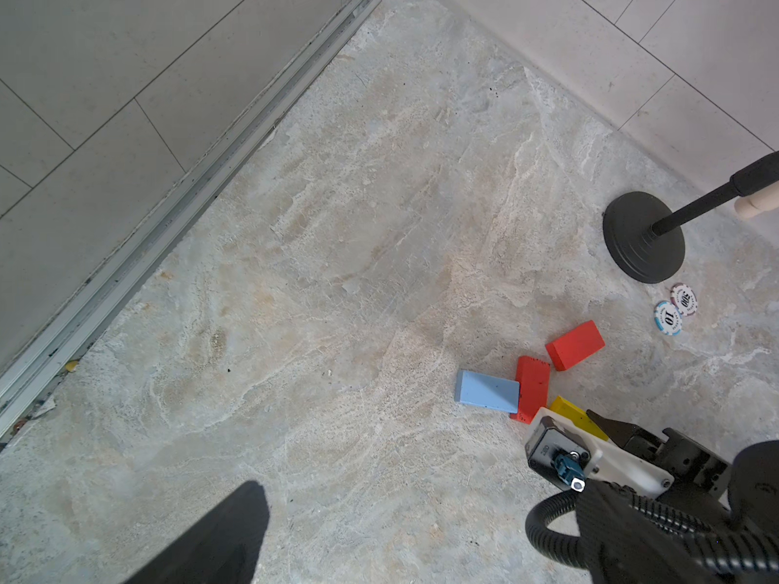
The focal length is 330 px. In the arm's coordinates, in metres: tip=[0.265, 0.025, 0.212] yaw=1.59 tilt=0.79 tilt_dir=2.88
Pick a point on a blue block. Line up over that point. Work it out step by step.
Blue block: at (484, 390)
Where the gripper would land: (361, 435)
Offset right in the image ≈ 0.109 m
Offset up in the image ≈ 0.035 m
Image right, in the arm's axes = (cos(yaw), sin(yaw)) = (cos(1.59), sin(1.59)) = (-0.019, 1.000)
Image up, in the arm's axes = (-sin(yaw), cos(yaw)) = (-1.000, -0.019)
Move = offset right * image right + offset up * image up = 0.109 * (-0.019, 1.000) + 0.035 * (-1.000, -0.019) = (-0.037, 0.108) m
New position = tip + move = (0.265, 0.025) + (-0.037, 0.108) = (0.228, 0.133) m
Length of the move = sqrt((-0.037)^2 + 0.108^2) = 0.114 m
Lined up already (within 0.02 m)? 0.114 >= 0.02, so no
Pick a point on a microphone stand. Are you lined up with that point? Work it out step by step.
Microphone stand: at (641, 237)
Where the gripper would land: (361, 435)
Offset right in the image ≈ 0.321 m
Offset up in the image ≈ 0.204 m
Image right, in the arm's axes = (cos(yaw), sin(yaw)) = (cos(1.59), sin(1.59)) = (-0.019, 1.000)
Image up, in the arm's axes = (-sin(yaw), cos(yaw)) = (-1.000, -0.019)
Move = offset right * image right + offset up * image up = 0.321 * (-0.019, 1.000) + 0.204 * (-1.000, -0.019) = (-0.210, 0.317) m
New position = tip + move = (0.265, 0.025) + (-0.210, 0.317) = (0.055, 0.342) m
Length of the move = sqrt((-0.210)^2 + 0.317^2) = 0.380 m
Lined up (within 0.02 m)? 0.380 >= 0.02, so no
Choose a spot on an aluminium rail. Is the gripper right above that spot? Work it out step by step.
Aluminium rail: at (172, 211)
Where the gripper would land: (361, 435)
Offset right in the image ≈ -0.182 m
Offset up in the image ≈ 0.189 m
Image right, in the arm's axes = (cos(yaw), sin(yaw)) = (cos(1.59), sin(1.59)) = (-0.019, 1.000)
Image up, in the arm's axes = (-sin(yaw), cos(yaw)) = (-1.000, -0.019)
Move = offset right * image right + offset up * image up = -0.182 * (-0.019, 1.000) + 0.189 * (-1.000, -0.019) = (-0.186, -0.186) m
New position = tip + move = (0.265, 0.025) + (-0.186, -0.186) = (0.079, -0.161) m
Length of the move = sqrt((-0.186)^2 + (-0.186)^2) = 0.263 m
Lined up (within 0.02 m)? 0.263 >= 0.02, so no
